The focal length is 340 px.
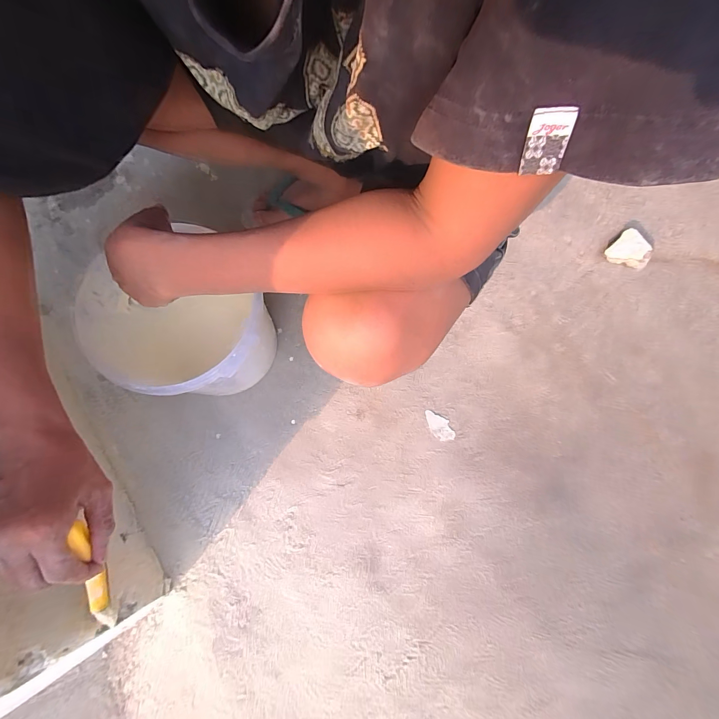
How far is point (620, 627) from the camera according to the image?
488 millimetres

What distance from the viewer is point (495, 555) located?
51.0 cm

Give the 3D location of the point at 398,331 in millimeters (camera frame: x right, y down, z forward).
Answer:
(30, -21, 259)

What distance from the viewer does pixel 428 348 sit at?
306 mm

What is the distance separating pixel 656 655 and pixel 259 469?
2.100ft

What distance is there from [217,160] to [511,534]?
68.3 centimetres

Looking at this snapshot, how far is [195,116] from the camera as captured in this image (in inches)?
14.65

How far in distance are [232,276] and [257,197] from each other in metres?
0.48

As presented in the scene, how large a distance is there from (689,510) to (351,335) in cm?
64.3

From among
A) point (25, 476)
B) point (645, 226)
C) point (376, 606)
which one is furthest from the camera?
point (645, 226)

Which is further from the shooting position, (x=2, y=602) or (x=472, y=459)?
(x=472, y=459)

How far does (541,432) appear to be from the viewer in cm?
55.9

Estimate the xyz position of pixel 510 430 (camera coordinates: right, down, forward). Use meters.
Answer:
(0.253, 0.119, 0.560)

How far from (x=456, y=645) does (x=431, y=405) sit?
344 millimetres

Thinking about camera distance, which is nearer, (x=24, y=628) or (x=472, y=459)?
(x=24, y=628)

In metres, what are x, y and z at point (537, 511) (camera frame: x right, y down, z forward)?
(0.281, 0.240, 0.528)

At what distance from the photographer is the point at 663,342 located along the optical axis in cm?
59.7

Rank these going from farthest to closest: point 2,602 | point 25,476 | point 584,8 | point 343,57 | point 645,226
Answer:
point 645,226 > point 2,602 > point 25,476 > point 343,57 > point 584,8

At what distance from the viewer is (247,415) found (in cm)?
56.4

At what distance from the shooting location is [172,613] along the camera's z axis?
490mm

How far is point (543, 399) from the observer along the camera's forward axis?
0.58 meters

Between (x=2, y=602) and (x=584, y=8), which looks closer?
(x=584, y=8)

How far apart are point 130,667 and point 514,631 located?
1.916ft
